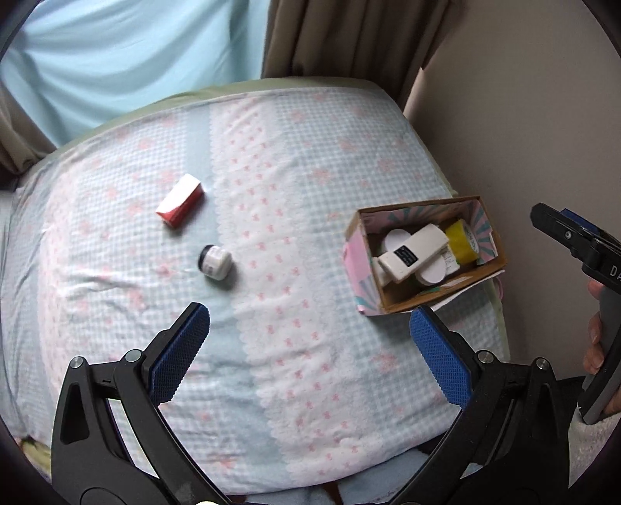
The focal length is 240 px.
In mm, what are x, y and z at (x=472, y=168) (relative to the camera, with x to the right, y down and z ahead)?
(535, -230, 639)

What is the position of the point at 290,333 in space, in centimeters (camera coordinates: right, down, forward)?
(-3.7, 16.6, 39.0)

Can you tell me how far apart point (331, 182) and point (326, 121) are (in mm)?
205

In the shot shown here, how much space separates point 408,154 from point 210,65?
81.2cm

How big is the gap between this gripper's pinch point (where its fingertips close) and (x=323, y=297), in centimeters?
30.2

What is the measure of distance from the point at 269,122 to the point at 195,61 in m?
0.519

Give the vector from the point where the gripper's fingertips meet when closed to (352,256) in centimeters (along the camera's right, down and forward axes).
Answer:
(7.4, -0.1, 29.1)

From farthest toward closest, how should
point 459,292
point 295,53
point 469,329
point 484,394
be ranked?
point 295,53 > point 469,329 > point 459,292 > point 484,394

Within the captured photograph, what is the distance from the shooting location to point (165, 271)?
1.302 ft

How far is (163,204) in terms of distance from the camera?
40.5cm

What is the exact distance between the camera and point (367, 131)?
1.947 ft

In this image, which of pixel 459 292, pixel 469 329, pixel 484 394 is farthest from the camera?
pixel 469 329

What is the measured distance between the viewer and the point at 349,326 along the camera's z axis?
0.406 metres

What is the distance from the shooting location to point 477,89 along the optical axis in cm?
49.7

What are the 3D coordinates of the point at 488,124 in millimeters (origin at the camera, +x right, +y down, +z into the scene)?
(538, -345, 519)

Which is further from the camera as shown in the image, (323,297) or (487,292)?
(487,292)

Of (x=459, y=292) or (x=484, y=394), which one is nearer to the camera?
(x=484, y=394)

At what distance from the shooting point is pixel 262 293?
413mm

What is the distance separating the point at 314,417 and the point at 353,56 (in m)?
1.040

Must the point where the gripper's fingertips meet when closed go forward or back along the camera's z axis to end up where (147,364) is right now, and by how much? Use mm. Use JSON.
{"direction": "back", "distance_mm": 69}

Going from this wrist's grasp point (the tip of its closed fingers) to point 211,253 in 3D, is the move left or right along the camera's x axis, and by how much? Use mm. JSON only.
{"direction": "left", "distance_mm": 168}

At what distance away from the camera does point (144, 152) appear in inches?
19.10

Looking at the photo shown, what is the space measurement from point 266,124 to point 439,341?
0.608 meters

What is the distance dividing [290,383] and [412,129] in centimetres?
73.3

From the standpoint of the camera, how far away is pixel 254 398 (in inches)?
13.06

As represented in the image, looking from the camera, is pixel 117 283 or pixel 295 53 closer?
pixel 117 283

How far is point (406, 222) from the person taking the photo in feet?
1.526
